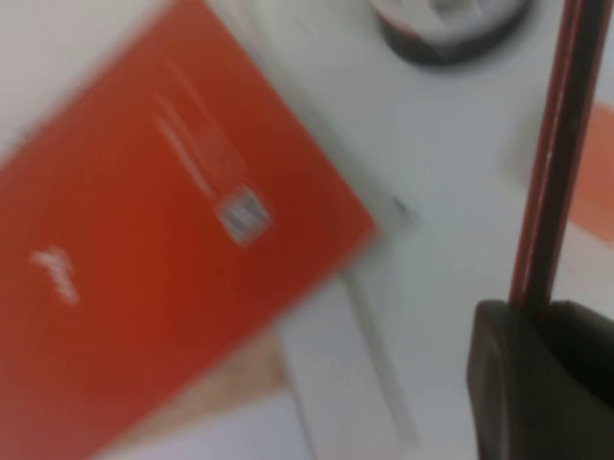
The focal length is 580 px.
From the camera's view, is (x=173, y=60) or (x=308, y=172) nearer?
(x=308, y=172)

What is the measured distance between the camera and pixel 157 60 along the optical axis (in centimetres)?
41.8

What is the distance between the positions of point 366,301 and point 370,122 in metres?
0.102

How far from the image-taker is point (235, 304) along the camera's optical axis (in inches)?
12.88

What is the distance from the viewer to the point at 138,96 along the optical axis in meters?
0.414

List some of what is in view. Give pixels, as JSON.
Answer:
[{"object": "pen", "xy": [556, 163]}]

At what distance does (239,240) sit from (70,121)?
188 mm

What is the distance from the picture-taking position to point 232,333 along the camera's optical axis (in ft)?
1.053

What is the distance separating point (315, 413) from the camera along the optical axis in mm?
288

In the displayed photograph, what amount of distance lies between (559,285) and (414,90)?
0.423ft

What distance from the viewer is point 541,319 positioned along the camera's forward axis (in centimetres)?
10.2

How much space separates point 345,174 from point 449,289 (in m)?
0.087

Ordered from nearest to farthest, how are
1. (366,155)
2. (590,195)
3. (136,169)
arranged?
(590,195) → (366,155) → (136,169)

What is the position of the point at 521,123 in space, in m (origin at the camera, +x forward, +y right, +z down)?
(0.292, 0.111, -0.057)

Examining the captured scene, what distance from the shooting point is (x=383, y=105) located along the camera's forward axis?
0.324 meters

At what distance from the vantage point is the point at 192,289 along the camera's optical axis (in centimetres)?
34.2

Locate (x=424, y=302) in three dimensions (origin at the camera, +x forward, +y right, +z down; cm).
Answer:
(28.3, 6.1, 3.2)

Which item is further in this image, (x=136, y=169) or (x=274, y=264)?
(x=136, y=169)
